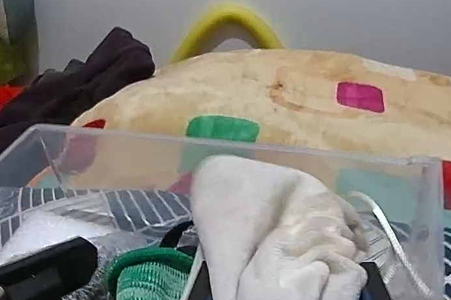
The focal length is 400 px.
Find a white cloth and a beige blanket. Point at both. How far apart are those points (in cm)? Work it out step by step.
White cloth: at (284, 246), depth ≈ 10.8 cm
Beige blanket: at (280, 97), depth ≈ 66.3 cm
Difference in the image plane ≈ 15.4 cm
Depth difference = 66.3 - 10.8 = 55.5 cm
Distance = √(difference in the image plane² + depth difference²) = √(15.4² + 55.5²) = 57.6 cm
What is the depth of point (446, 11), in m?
1.348
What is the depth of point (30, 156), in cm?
23.3
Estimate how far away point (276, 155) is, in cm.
19.8
